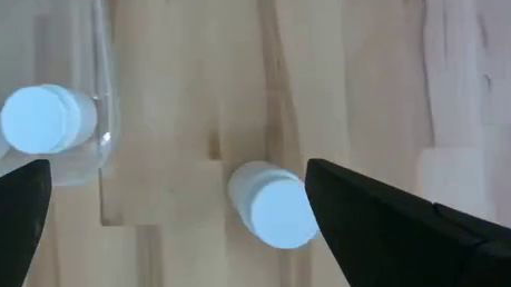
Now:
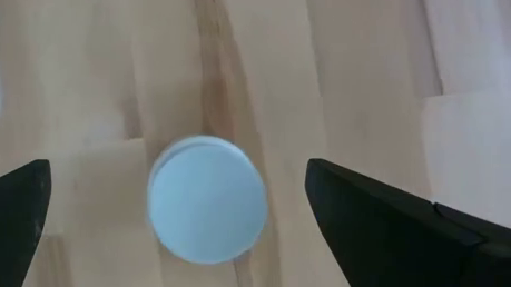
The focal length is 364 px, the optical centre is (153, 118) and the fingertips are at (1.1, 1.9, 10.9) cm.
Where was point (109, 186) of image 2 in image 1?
[195, 193]
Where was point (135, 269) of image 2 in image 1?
[209, 252]
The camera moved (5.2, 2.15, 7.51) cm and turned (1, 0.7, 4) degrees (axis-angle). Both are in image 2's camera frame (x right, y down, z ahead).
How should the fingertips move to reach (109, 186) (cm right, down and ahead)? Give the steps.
Match in image 1: (195, 193)
Lens distortion: small
Corrected for the turn = (195, 193) rotated by (-1, -0.7, -4) degrees = (196, 197)
Disparity in x = 196 − 109 = 87 px
Pixels from centre = 196 − 153 = 43 px
Depth = (focal length × move right − pixels from centre × move ahead) / disparity = (364 × 5.2 − 43 × 7.51) / 87 = (1892.8 − 322.93) / 87 = 1569.87 / 87 = 18.0 cm
Right of the camera = (x − centre x) × depth / focal length = (109 − 153) × 18.0 / 364 = -2.2 cm
Down from the camera = (y − centre y) × depth / focal length = (186 − 118) × 18.0 / 364 = 3.4 cm
Offset = (right, down, depth) − fingertips = (-2.2, 3.4, 18.0) − (1.1, 1.9, 10.9) = (-3.3, 1.5, 7.1) cm
Between the fingers? no
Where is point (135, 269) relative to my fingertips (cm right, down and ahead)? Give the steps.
Match in image 1: (209, 252)
Lens distortion: small
Corrected for the turn = (209, 252) rotated by (-1, -0.7, -4) degrees = (214, 255)
Disparity in x = 214 − 135 = 79 px
Pixels from centre = 214 − 153 = 61 px
Depth = (focal length × move right − pixels from centre × move ahead) / disparity = (364 × 5.2 − 61 × 7.51) / 79 = (1892.8 − 458.11) / 79 = 1434.69 / 79 = 18.2 cm
Right of the camera = (x − centre x) × depth / focal length = (135 − 153) × 18.2 / 364 = -0.9 cm
Down from the camera = (y − centre y) × depth / focal length = (269 − 118) × 18.2 / 364 = 7.5 cm
Offset = (right, down, depth) − fingertips = (-0.9, 7.5, 18.2) − (1.1, 1.9, 10.9) = (-2.0, 5.6, 7.3) cm
Between the fingers? no
